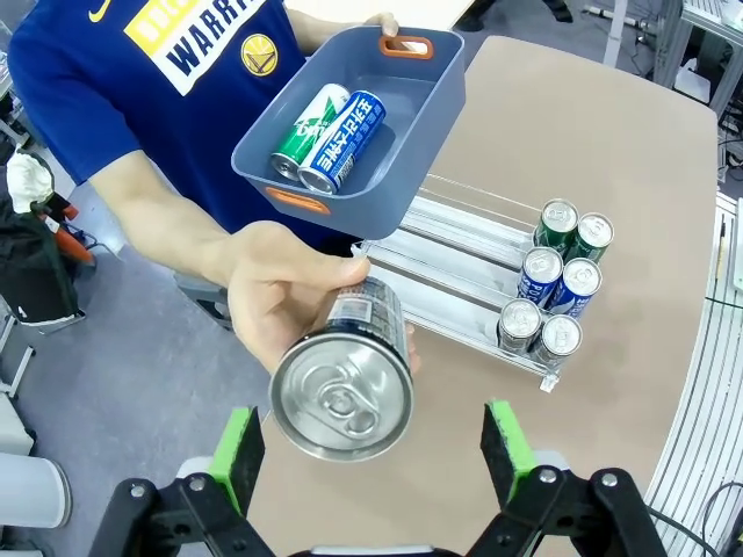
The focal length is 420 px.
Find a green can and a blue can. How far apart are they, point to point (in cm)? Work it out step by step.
Green can: at (329, 101), depth ≈ 48.7 cm
Blue can: at (333, 156), depth ≈ 45.3 cm
Difference in the image plane ≈ 8.5 cm
Depth difference = 48.7 − 45.3 = 3.4 cm
Total distance = √(difference in the image plane² + depth difference²) = √(8.5² + 3.4²) = 9.2 cm
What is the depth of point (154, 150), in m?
0.49
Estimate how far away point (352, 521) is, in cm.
55.8
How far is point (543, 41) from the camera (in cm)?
204.6
